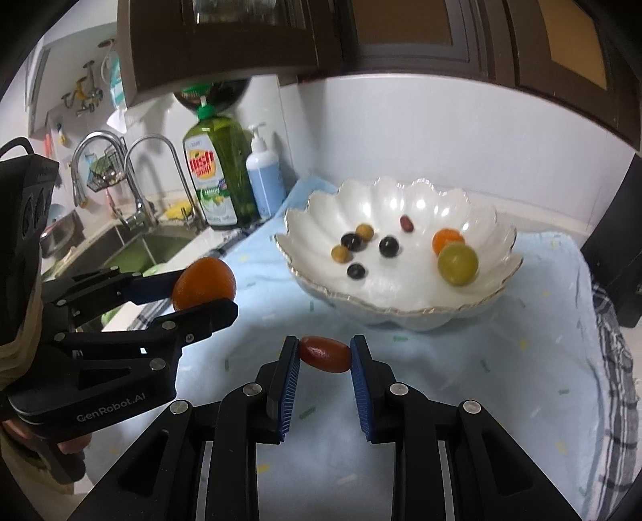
> Point (448, 330) or point (468, 191): which one is farther away from the camera?
Point (468, 191) lies farther out.
> What's the camera's distance to point (328, 241)? No need to be exact.
It's roughly 0.34 m from the lens.
> Where along the depth axis is point (275, 439), counting from the camera? No need to be exact.
Close to 0.06 m.
> How far away from the viewer does point (497, 305) sit? No need to be exact.
Estimated at 0.23 m.
> how far away is point (468, 191) from point (448, 330)
No need to be exact.
About 0.26 m apart.
